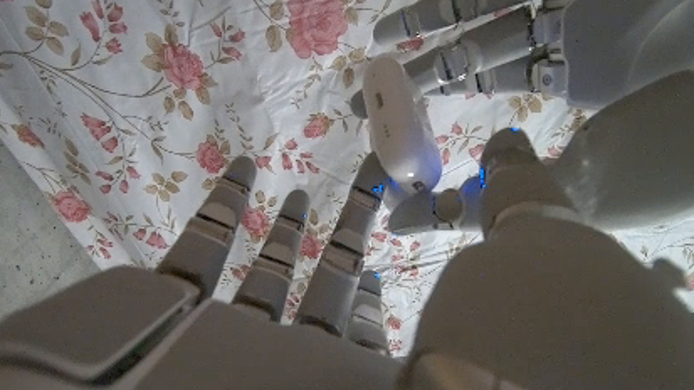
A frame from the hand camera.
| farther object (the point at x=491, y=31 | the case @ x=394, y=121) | point at x=491, y=31 |
